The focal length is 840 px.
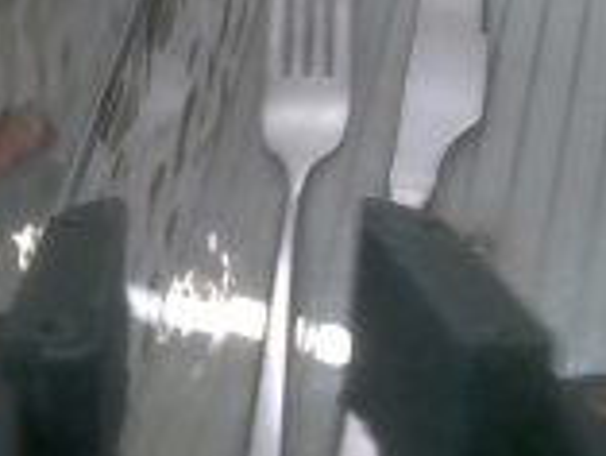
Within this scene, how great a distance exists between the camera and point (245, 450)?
209 mm

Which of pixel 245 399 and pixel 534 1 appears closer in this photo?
pixel 245 399

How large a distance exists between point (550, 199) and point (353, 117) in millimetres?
55

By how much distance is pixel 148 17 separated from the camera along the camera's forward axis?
174mm

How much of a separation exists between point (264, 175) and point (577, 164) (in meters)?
0.08

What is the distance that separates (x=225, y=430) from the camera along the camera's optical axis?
0.693 ft

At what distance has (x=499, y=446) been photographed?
0.243ft

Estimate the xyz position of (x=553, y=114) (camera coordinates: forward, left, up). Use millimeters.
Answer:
(232, -64, 30)

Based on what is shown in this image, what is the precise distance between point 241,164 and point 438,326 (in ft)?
0.53

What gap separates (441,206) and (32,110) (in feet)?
0.35

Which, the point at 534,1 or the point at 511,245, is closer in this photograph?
the point at 511,245

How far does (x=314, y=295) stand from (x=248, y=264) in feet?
0.06

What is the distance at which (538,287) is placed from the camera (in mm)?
218

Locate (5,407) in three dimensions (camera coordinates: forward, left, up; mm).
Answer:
(66, 24, -15)

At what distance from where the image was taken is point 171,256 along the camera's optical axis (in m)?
0.22

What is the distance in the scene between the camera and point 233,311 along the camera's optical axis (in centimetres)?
22.1

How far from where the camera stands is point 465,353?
72 millimetres

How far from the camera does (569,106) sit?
232 millimetres

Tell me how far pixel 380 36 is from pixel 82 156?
0.369 ft

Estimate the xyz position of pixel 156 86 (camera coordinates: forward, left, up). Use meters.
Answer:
(0.186, 0.033, 0.032)
